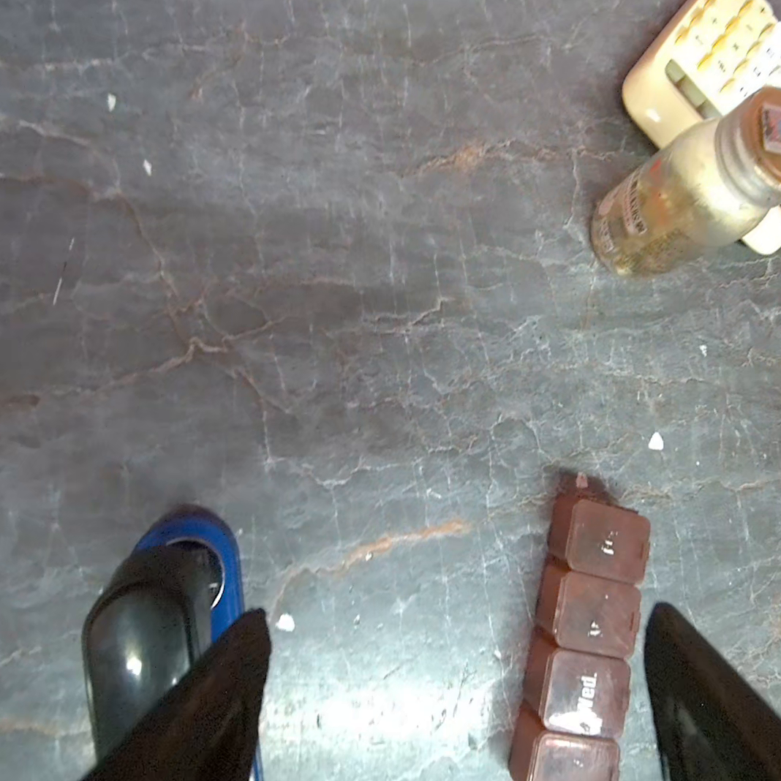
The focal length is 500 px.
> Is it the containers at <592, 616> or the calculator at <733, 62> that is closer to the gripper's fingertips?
the containers
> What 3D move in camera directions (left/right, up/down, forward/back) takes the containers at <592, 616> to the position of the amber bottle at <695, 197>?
right: 3.9 cm; up: 16.5 cm; back: 0.9 cm
